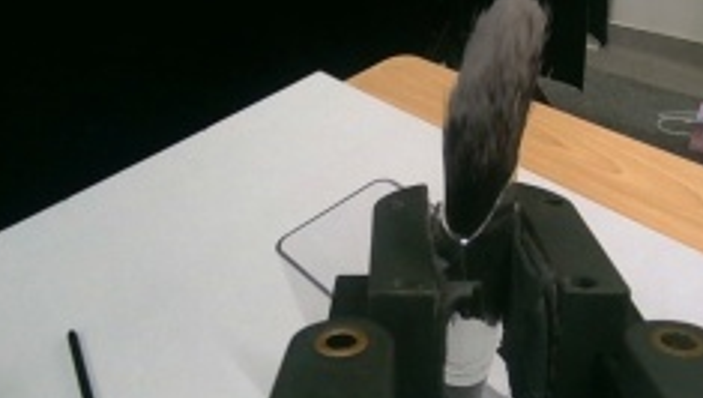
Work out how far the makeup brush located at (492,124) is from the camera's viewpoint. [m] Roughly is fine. About 0.08 metres from the camera.
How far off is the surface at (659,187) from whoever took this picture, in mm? Roughly 429 millimetres.
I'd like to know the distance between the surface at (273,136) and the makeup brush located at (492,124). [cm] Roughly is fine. Close to 47 centimetres.
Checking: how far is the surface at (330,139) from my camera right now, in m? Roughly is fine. Around 0.52 metres.
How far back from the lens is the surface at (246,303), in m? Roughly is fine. I'd estimate 0.39 metres.
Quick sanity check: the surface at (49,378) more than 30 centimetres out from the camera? Yes
